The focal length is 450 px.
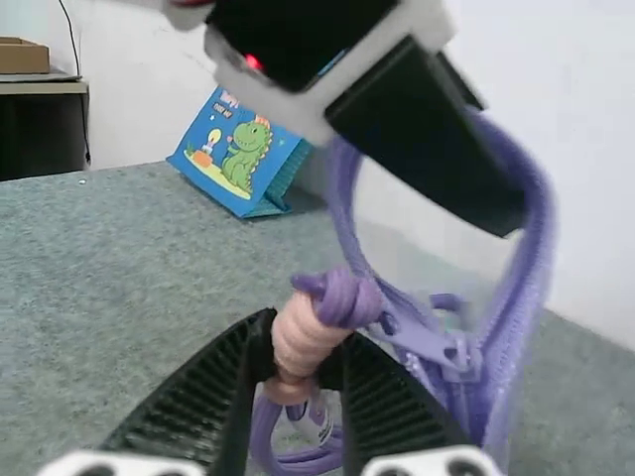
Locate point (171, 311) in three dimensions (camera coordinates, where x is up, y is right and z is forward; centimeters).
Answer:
(-6.2, -13.2, 37.9)

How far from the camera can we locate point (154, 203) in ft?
1.835

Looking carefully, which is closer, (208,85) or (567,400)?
(567,400)

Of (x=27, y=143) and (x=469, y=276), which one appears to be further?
(x=27, y=143)

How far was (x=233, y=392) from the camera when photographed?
0.301 feet

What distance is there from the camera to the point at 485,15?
455mm

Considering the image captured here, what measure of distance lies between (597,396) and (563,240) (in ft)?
0.516

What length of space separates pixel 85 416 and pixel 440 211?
415 millimetres

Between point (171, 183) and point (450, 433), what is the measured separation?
0.603 metres

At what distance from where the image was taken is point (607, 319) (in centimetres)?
44.9

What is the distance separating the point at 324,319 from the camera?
10.2cm

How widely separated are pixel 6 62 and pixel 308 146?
0.934m

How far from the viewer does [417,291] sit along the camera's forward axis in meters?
0.472

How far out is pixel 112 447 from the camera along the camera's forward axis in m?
0.073

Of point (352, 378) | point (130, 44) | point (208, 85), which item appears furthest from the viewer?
point (130, 44)

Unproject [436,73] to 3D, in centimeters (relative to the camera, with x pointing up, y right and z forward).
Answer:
(3.5, 2.3, 9.6)

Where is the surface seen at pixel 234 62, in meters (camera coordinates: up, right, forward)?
(0.036, -0.019, 0.091)

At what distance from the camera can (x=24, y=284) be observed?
1.254 ft

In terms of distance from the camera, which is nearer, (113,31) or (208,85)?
(208,85)

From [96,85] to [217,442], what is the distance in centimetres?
117.5

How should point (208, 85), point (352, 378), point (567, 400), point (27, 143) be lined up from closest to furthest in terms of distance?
point (352, 378)
point (567, 400)
point (208, 85)
point (27, 143)

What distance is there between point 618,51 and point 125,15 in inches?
34.74

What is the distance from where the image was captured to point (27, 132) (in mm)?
1121
